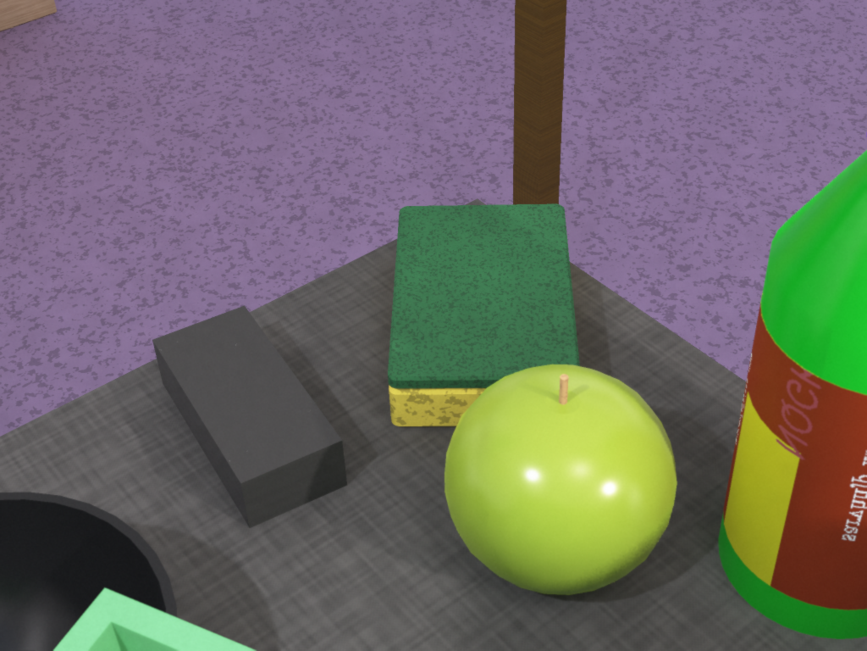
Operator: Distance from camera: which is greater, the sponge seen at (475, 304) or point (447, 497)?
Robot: the sponge seen at (475, 304)
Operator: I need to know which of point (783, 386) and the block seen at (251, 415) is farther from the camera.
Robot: the block seen at (251, 415)
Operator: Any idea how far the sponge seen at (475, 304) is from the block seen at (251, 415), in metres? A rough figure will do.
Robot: 0.10 meters
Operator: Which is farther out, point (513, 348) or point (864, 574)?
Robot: point (513, 348)
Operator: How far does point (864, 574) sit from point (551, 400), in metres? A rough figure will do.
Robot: 0.10 meters
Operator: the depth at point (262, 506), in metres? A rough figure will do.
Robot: 0.43 meters
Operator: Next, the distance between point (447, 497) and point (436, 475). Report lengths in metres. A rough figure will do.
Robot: 0.05 meters
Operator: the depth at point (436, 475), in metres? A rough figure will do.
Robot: 0.45 meters
